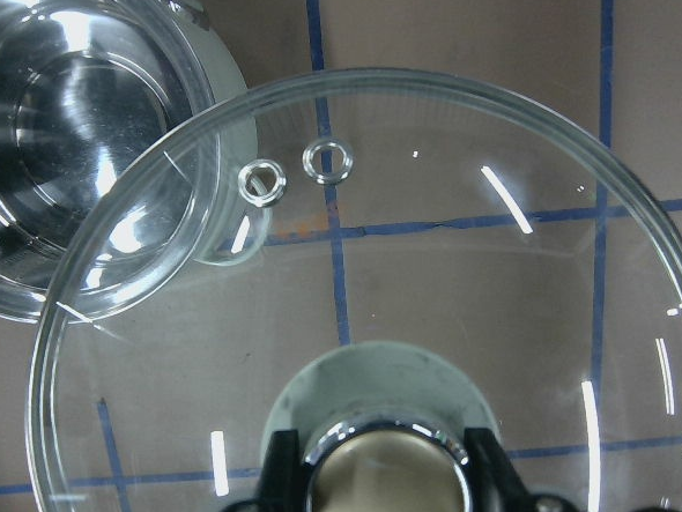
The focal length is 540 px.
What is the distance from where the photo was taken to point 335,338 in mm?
480

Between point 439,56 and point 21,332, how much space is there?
45.7cm

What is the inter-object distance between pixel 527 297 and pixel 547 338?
0.138 feet

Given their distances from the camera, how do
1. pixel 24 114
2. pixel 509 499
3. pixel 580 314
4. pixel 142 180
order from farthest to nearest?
pixel 580 314 → pixel 24 114 → pixel 142 180 → pixel 509 499

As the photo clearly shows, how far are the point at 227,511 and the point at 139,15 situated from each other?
308mm

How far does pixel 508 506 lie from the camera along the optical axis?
0.377ft

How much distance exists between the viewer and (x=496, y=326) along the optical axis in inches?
18.77

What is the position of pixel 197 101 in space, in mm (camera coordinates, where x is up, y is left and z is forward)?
(95, 88, 331)

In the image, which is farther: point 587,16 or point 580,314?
point 580,314

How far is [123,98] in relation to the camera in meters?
0.418

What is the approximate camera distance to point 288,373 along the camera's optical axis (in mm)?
475

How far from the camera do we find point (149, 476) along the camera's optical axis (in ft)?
1.584

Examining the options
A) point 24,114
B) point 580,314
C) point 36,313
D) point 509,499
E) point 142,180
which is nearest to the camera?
point 509,499

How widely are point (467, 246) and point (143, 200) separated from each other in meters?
0.323

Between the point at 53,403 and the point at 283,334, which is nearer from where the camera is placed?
the point at 53,403

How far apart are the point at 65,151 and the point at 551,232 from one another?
0.405 metres

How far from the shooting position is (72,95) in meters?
0.419

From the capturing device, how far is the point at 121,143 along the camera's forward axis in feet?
1.397

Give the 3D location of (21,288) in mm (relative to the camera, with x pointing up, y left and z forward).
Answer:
(-23, 224, 375)

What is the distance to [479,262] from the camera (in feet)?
1.532

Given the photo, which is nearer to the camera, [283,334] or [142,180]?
[142,180]

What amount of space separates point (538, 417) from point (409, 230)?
0.701 ft

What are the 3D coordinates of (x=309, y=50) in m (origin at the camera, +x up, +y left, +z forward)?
(0.169, 0.026, 0.445)
